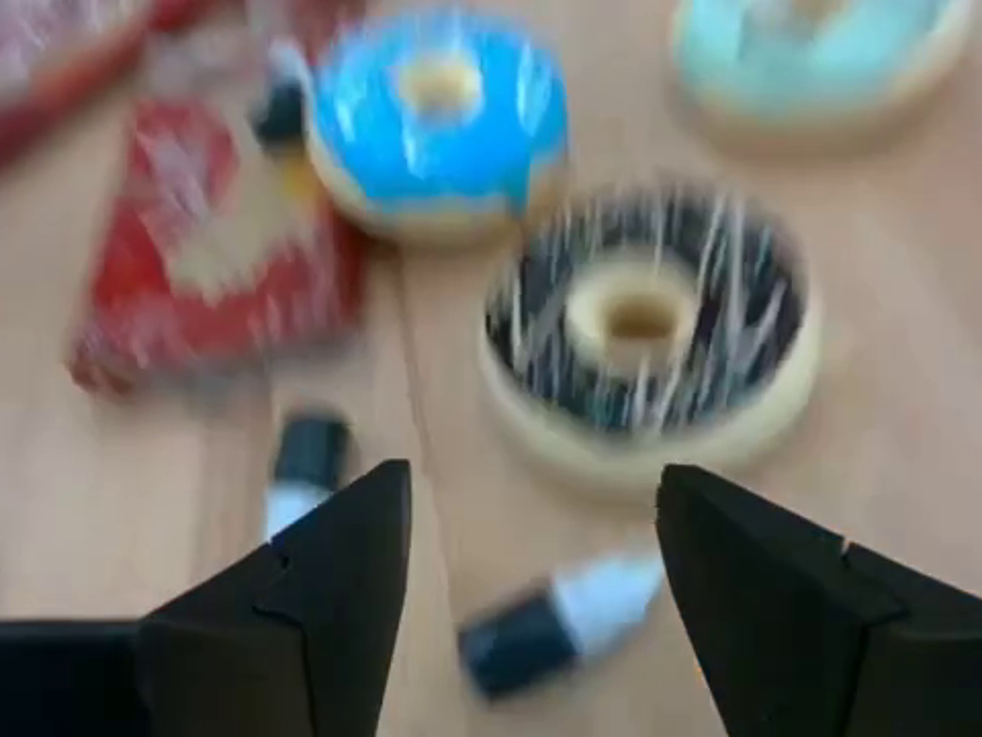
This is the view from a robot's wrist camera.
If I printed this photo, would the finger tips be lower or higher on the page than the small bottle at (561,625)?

Higher.

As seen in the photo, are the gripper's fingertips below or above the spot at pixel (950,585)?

Above.

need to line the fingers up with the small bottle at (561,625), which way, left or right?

Right.

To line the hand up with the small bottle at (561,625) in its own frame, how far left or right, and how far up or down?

Right by 10 millimetres; down by 49 millimetres.

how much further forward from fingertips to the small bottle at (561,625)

About 22 millimetres.

